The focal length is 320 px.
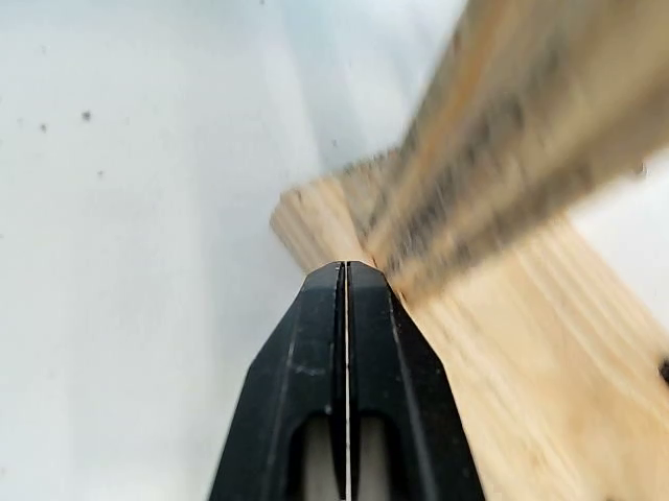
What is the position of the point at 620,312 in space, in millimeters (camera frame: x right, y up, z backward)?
(156, -29, -176)

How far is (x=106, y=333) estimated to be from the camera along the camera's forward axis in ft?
0.358

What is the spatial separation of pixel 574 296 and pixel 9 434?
0.771 ft

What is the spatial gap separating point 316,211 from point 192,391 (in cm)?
8.0

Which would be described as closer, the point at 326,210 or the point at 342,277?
the point at 342,277

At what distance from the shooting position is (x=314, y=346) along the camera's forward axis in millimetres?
62

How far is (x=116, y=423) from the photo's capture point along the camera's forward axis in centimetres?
10.1

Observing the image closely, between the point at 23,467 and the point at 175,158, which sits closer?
the point at 23,467

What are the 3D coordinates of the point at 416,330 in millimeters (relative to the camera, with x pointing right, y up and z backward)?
(16, -14, -66)

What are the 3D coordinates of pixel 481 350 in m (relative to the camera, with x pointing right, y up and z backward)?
(0.054, -0.034, -0.123)

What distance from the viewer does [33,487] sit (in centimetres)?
8.9

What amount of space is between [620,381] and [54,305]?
9.56 inches

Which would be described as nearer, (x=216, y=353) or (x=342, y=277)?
(x=342, y=277)

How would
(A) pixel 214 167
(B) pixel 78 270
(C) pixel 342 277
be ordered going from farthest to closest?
1. (A) pixel 214 167
2. (B) pixel 78 270
3. (C) pixel 342 277

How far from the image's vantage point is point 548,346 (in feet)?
0.472

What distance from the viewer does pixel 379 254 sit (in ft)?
0.362

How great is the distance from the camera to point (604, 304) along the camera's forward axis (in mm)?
174

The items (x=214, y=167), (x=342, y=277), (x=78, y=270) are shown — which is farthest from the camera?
(x=214, y=167)

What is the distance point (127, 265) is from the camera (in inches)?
4.70

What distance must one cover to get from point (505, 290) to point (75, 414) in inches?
6.53

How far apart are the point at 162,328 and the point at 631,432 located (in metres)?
0.207

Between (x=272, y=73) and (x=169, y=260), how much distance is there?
13.0 cm

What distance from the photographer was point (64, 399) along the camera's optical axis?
9.9 centimetres
